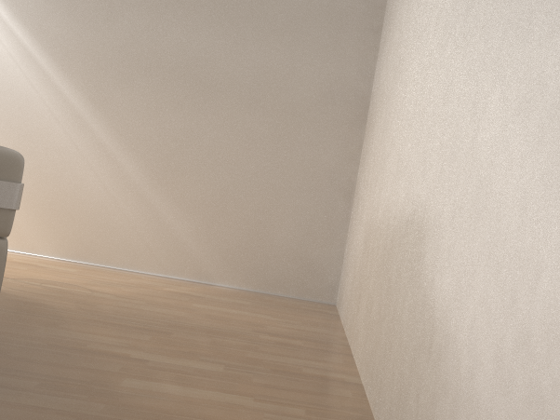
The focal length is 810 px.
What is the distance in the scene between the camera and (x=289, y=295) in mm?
4612

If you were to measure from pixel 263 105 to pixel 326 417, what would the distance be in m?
2.59

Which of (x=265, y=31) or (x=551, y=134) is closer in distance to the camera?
(x=551, y=134)

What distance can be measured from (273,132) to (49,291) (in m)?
1.58

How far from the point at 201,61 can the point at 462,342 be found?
11.3 ft

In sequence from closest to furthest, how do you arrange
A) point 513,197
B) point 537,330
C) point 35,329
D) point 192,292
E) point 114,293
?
point 537,330, point 513,197, point 35,329, point 114,293, point 192,292

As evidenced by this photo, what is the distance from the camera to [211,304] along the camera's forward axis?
3.94m

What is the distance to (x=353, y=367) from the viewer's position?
9.84ft

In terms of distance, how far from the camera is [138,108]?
4.60 metres

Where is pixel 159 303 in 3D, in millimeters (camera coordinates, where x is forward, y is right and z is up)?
(3726, -530, -407)

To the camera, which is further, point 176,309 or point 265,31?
point 265,31

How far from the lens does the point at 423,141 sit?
2.24m

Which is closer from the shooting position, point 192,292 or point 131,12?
point 192,292

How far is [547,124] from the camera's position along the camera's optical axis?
43.0 inches

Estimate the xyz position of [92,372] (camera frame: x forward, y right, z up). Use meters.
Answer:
(2.38, -0.52, -0.45)

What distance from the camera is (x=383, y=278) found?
264cm

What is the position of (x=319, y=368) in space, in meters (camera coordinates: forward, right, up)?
(2.89, 0.14, -0.55)

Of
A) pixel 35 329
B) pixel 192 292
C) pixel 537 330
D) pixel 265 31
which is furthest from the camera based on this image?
pixel 265 31

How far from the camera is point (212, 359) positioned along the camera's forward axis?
276cm

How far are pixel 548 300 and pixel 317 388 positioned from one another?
1677 millimetres

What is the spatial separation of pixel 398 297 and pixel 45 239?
288 cm

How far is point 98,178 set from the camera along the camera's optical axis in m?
4.62

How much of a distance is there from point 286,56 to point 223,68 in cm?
36
